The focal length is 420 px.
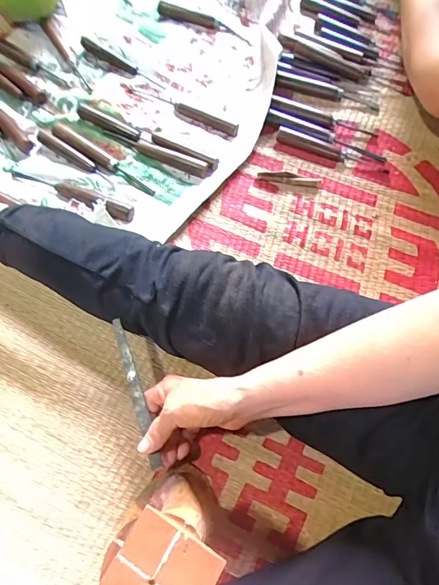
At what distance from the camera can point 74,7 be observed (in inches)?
26.75

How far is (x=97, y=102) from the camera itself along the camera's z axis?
24.44 inches

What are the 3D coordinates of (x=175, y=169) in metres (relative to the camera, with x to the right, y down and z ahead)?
(-0.063, -0.174, 0.593)

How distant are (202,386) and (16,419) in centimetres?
24.0

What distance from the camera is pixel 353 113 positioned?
0.63m

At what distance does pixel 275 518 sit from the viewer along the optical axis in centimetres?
44.7

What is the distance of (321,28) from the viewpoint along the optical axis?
66.6 cm

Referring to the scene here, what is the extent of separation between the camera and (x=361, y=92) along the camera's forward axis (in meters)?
0.65

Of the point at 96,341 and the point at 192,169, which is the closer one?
the point at 96,341

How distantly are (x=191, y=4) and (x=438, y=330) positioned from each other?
658mm

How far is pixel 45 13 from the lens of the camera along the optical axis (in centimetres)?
66.1

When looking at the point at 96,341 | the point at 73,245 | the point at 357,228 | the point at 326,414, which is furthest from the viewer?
the point at 357,228

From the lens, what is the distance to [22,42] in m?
0.66

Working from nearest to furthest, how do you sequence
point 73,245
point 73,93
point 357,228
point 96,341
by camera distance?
1. point 73,245
2. point 96,341
3. point 357,228
4. point 73,93

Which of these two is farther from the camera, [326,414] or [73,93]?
[73,93]

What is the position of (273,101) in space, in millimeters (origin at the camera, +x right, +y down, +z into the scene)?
(79, -280, 611)

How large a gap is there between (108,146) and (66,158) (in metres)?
0.06

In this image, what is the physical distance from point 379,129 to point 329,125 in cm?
7.6

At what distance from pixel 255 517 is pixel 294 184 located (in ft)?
1.40

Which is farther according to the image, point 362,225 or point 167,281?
point 362,225

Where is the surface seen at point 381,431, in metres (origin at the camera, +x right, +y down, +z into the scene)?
(0.148, 0.127, 0.381)

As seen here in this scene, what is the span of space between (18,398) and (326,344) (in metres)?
0.36

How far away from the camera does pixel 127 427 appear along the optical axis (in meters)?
0.48
